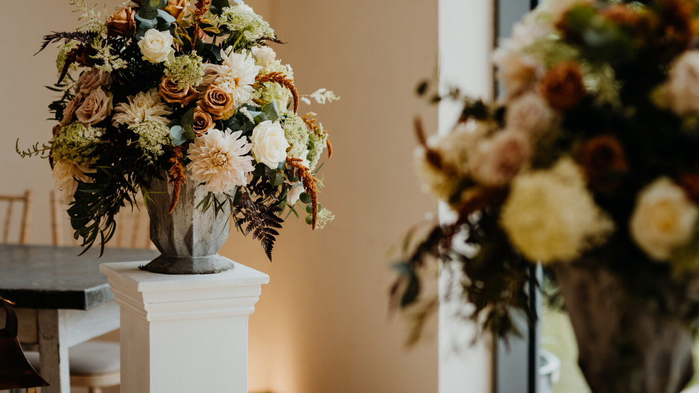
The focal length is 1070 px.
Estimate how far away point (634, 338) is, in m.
1.216
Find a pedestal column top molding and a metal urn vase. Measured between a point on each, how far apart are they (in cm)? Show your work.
Pedestal column top molding: at (184, 291), depth ~ 177.6 cm
Metal urn vase: at (186, 231), depth ~ 181.2 cm
Difference in the image plane ~ 9.8 cm
Depth difference = 181.2 - 177.6 = 3.6 cm
Straight-line distance = sqrt(difference in the image plane**2 + depth difference**2) = sqrt(9.8**2 + 3.6**2) = 10.4 cm
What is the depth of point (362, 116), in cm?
303.7
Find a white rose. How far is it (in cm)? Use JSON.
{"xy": [663, 218], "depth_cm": 116.2}
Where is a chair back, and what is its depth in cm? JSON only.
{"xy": [122, 232], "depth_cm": 364.1}
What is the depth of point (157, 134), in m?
1.690
